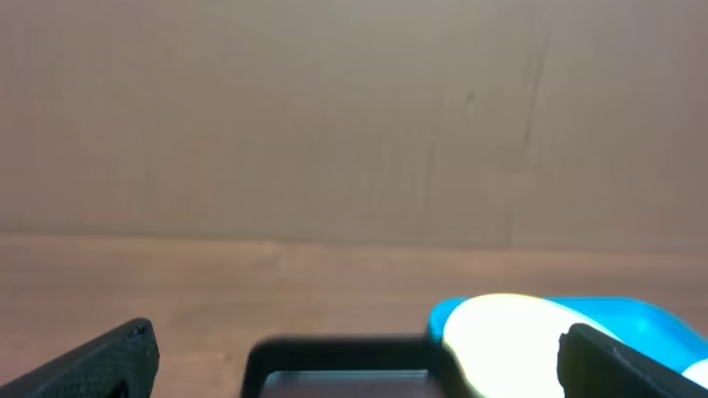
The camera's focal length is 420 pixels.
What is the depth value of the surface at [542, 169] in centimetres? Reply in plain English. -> The camera is 64.6 centimeters from the surface at [542, 169].
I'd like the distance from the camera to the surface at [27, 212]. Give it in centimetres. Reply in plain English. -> The surface at [27, 212] sits about 61.6 centimeters away.
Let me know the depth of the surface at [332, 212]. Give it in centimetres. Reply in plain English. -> I'd estimate 64.7 centimeters.
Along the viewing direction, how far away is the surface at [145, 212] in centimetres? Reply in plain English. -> The camera is 62.7 centimeters from the surface at [145, 212].
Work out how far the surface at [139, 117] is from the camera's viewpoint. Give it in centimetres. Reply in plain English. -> 58.1 centimeters from the camera.
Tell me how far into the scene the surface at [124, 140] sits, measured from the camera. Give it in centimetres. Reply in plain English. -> Close to 59.0 centimeters.
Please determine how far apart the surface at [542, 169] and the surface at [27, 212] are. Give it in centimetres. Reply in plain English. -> They're about 78.4 centimeters apart.
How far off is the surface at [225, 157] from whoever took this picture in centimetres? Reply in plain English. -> It's roughly 60.8 centimeters from the lens.
